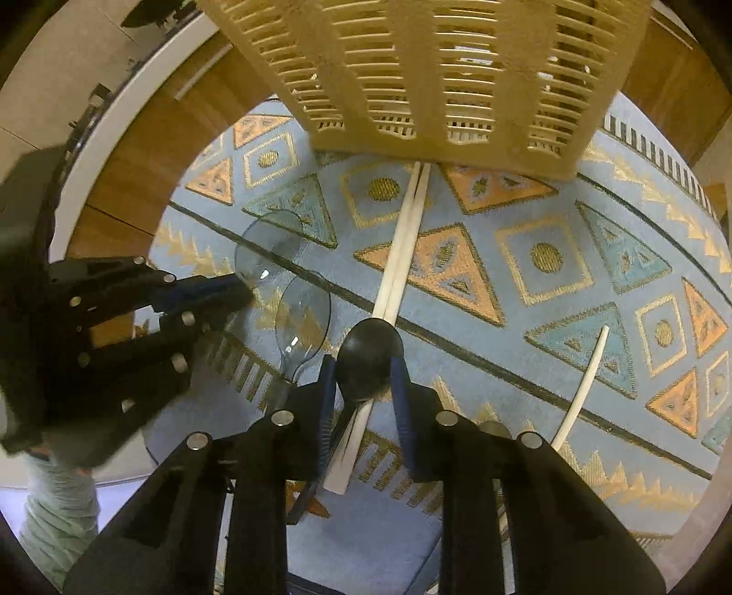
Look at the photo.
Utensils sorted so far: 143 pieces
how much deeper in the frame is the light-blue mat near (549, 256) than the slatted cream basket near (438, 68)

0.042m.

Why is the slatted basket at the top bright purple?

It isn't purple; it's cream or pale yellow.

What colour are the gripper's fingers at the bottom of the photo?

The gripper's fingers are black.

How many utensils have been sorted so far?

So far, 143 pieces have been sorted.

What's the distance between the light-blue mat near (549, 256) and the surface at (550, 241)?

0.009m.

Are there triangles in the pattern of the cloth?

Yes, the cloth's pattern includes triangles.

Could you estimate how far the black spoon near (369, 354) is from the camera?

0.128m.

